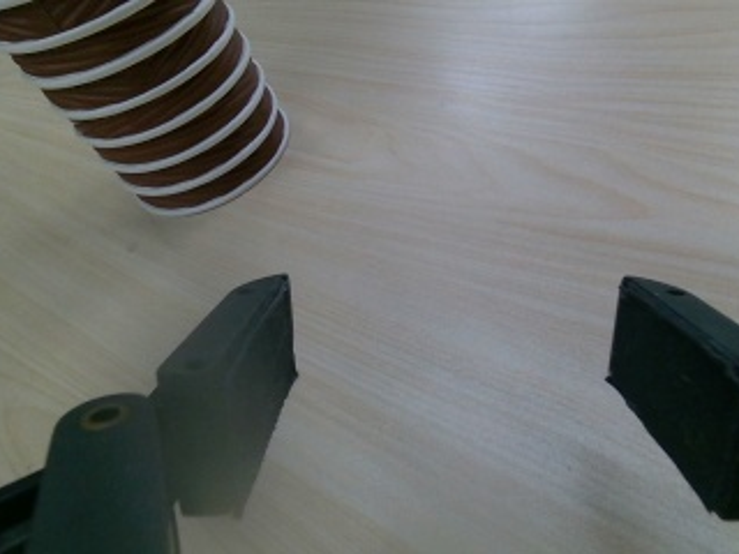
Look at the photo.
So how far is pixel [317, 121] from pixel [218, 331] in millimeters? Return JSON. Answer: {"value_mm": 203}
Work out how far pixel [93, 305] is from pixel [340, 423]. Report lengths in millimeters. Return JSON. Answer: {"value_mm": 136}
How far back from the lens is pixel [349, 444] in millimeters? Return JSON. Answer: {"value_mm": 155}
